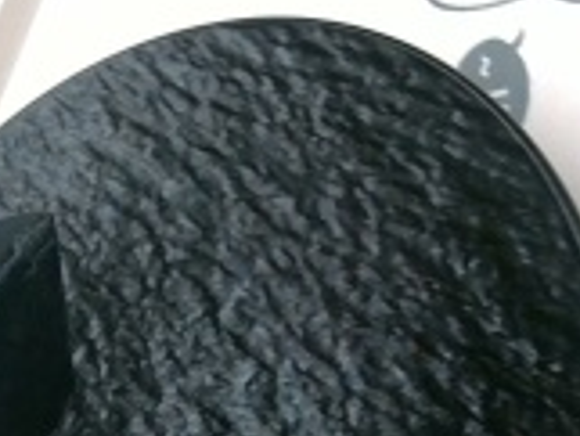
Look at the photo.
the plate at (268, 401) camera range - 134 mm
point (153, 19) distance from the plate at (268, 401) - 161 mm
estimated 3D distance, point (570, 387) to point (181, 167) - 94 mm
depth of point (315, 109) - 162 mm
depth of point (181, 167) - 171 mm
point (153, 19) behind point (304, 160) (depth) - 99 mm
